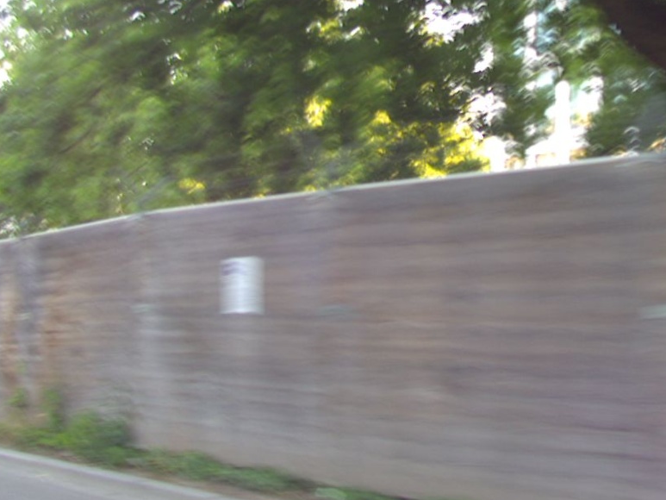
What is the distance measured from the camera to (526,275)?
507cm

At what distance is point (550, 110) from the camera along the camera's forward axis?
48.1 feet

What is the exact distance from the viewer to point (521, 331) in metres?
5.06

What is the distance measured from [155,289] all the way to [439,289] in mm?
3014

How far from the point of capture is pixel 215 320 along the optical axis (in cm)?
690

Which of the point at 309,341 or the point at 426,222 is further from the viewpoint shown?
the point at 309,341

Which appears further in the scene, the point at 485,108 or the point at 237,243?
the point at 485,108

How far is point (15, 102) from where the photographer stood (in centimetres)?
930

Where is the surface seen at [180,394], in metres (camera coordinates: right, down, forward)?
(-1.28, 1.18, 7.23)

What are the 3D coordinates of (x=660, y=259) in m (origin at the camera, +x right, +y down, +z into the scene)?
(1.74, 0.05, 4.48)

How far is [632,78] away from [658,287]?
3.53ft

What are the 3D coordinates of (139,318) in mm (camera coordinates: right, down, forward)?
(-1711, 600, 7689)

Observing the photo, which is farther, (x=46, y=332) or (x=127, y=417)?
(x=46, y=332)

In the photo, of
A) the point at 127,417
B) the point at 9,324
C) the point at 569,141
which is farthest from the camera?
the point at 569,141

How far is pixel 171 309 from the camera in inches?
289

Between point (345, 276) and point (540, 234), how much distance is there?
4.94 feet

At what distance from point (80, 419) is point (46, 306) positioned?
1.31 meters

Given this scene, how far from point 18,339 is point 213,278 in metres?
3.59

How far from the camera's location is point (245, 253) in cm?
674

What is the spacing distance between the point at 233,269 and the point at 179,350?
94cm

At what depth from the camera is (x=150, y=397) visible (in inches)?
296

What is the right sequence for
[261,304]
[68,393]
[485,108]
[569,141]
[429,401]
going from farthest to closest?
[569,141] → [485,108] → [68,393] → [261,304] → [429,401]

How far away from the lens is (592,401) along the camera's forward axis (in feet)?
15.5
